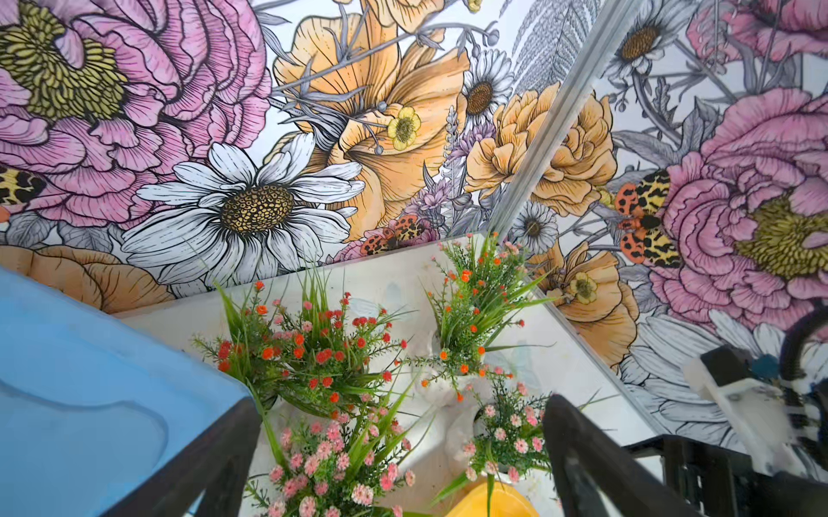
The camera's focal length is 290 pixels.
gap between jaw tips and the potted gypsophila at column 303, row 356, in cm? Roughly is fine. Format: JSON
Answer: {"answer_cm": 22}
